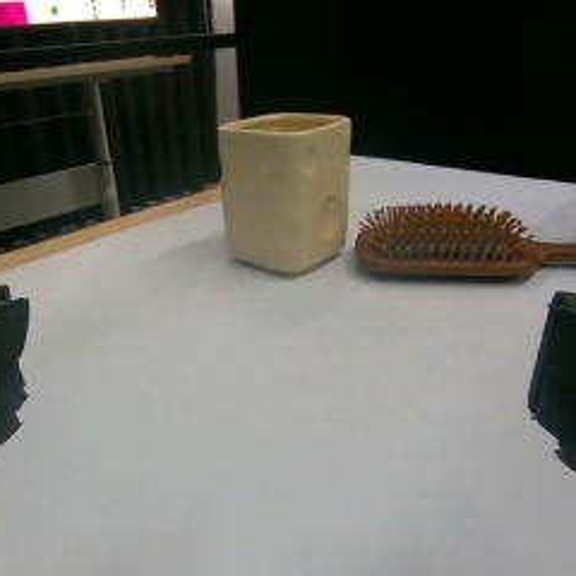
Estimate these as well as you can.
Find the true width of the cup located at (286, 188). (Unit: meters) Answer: 0.100 m
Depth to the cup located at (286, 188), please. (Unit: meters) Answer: 0.370 m
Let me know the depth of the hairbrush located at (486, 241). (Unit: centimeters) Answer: 36.5 cm
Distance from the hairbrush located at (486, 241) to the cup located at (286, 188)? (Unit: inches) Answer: 5.7 in
